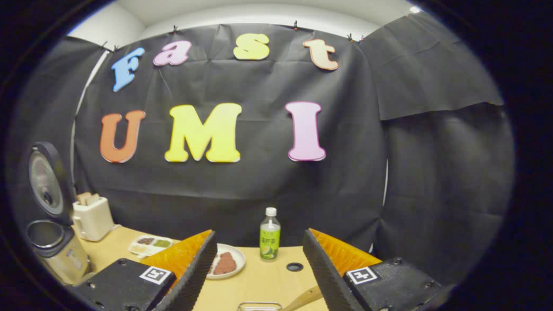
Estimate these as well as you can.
Estimate depth: the spot at pixel (115, 121). Answer in mm. Answer in a sentence.
The spot at pixel (115, 121) lies at roughly 596 millimeters from the camera.
camera to the spot at pixel (237, 204) distance pls
Answer in mm. Tell me briefly.
The spot at pixel (237, 204) sits 700 millimeters from the camera.
The spot at pixel (221, 136): how much farther than the spot at pixel (193, 246)? Answer in mm. Answer in a sentence.
The difference in camera distance, the spot at pixel (221, 136) minus the spot at pixel (193, 246), is 622 millimeters.
Let me know the depth of the spot at pixel (154, 83). Answer in mm. Answer in a sentence.
The range from the camera to the spot at pixel (154, 83) is 679 millimeters.
